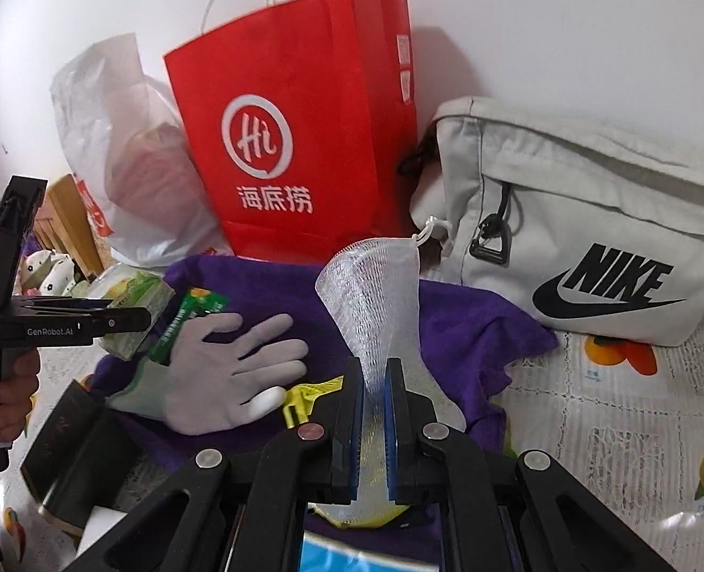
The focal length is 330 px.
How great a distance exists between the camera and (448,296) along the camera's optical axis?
0.261m

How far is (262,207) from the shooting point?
32.8 cm

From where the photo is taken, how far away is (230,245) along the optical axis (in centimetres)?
41.0

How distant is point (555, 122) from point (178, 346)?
349 mm

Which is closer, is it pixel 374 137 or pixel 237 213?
pixel 374 137

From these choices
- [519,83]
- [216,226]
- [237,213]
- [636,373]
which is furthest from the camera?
[216,226]

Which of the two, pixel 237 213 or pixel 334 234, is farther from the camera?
pixel 237 213

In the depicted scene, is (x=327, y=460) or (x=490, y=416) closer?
(x=327, y=460)

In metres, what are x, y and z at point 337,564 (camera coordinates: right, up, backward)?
(-0.009, -0.127, -0.110)

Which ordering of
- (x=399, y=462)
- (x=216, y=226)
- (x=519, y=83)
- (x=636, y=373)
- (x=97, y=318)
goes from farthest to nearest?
(x=216, y=226) → (x=519, y=83) → (x=636, y=373) → (x=97, y=318) → (x=399, y=462)

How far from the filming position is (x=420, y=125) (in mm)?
315

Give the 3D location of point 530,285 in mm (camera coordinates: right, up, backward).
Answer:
(140, 0, -230)

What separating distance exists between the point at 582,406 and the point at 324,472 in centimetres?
23.1

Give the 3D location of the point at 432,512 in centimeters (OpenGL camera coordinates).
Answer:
(4.7, -13.8, -16.0)

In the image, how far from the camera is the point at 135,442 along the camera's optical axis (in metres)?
0.198

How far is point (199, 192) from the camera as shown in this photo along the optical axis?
38.4cm

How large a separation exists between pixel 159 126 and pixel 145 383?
318mm

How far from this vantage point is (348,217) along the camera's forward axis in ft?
0.949

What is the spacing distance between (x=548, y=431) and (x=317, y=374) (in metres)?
0.186

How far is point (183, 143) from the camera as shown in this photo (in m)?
0.395

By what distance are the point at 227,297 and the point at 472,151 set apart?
0.919ft

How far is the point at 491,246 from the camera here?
9.39 inches

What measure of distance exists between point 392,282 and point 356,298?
1.7cm
